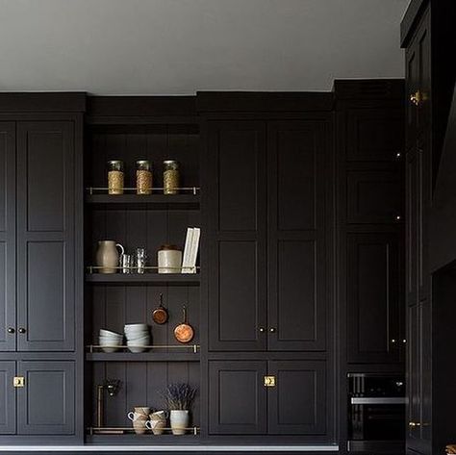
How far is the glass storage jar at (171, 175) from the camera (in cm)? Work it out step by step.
Endpoints: (171, 159), (171, 194)
True size ≈ 22.0 cm
Size in the image = 194 - 159 = 35 px
Focal length ≈ 1080 px
Depth = focal length * true size / size in the image = 1080 * 22.0 / 35 = 678.9 cm
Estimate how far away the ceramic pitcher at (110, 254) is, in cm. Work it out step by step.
Endpoints: (109, 240), (109, 273)
True size ≈ 21.1 cm
Size in the image = 273 - 240 = 33 px
Depth = focal length * true size / size in the image = 1080 * 21.1 / 33 = 690.5 cm
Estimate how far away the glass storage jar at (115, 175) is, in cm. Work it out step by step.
Endpoints: (115, 160), (115, 194)
True size ≈ 21.9 cm
Size in the image = 194 - 160 = 34 px
Depth = focal length * true size / size in the image = 1080 * 21.9 / 34 = 695.6 cm
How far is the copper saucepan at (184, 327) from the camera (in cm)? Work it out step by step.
Endpoints: (182, 307), (193, 338)
True size ≈ 21.4 cm
Size in the image = sqrt((193 - 182)^2 + (338 - 307)^2) = 33 px
Depth = focal length * true size / size in the image = 1080 * 21.4 / 33 = 700.4 cm
